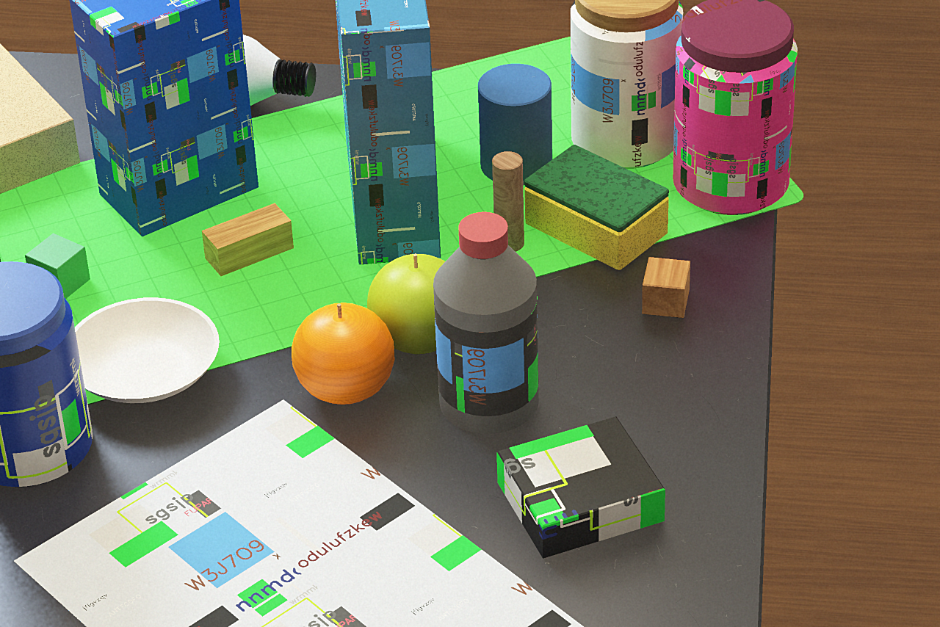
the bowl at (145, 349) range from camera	1.68 m
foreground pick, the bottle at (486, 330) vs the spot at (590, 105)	the bottle at (486, 330)
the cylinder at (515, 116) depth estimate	1.77 m
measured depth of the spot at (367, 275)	1.74 m
